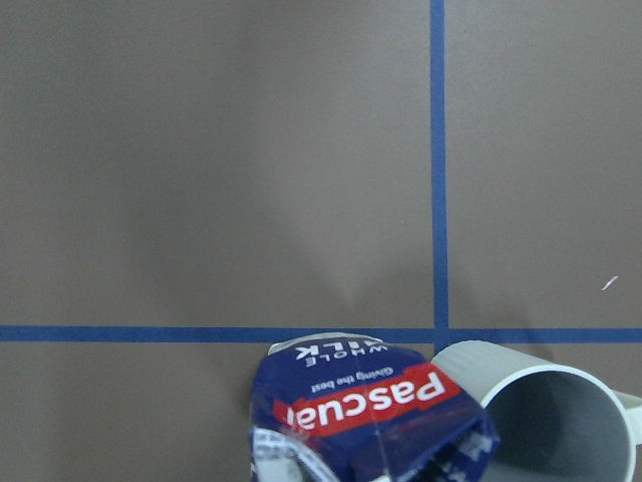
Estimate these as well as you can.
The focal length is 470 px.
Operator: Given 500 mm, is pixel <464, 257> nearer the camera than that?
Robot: yes
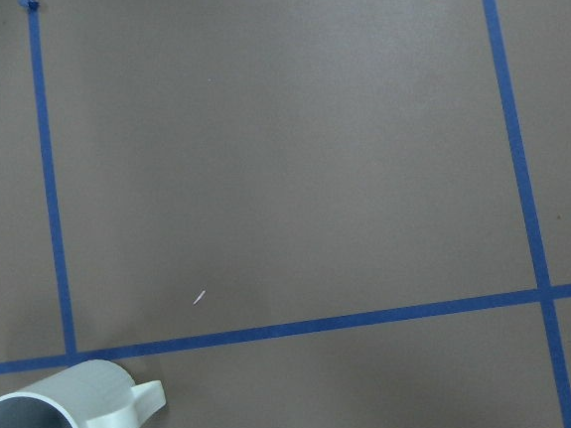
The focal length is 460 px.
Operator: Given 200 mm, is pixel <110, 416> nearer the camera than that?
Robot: no
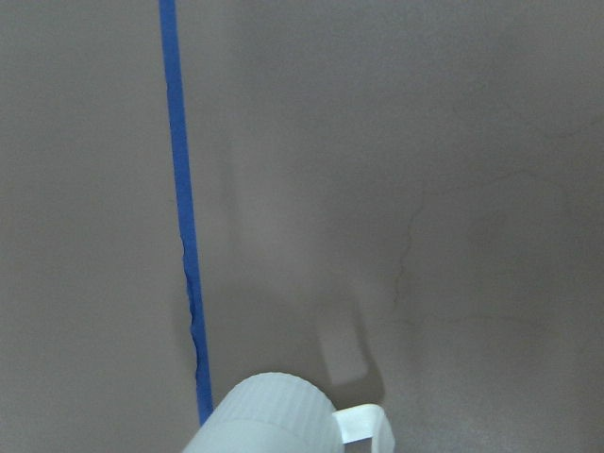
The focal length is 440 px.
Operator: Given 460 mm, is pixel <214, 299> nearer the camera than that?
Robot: yes
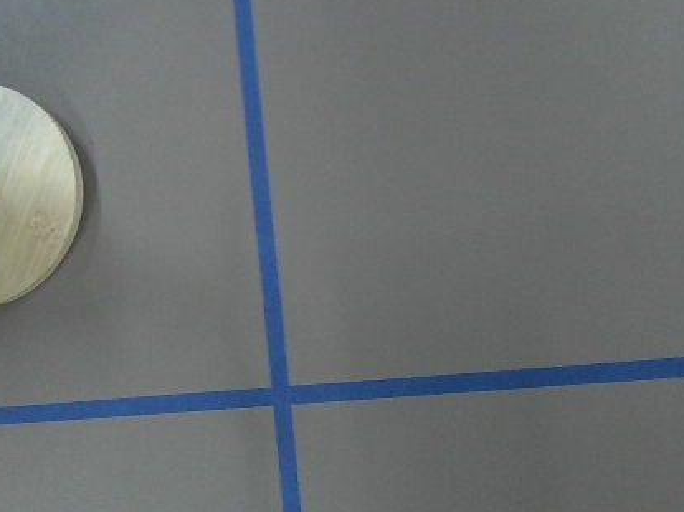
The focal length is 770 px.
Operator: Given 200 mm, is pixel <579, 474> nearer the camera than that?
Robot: no
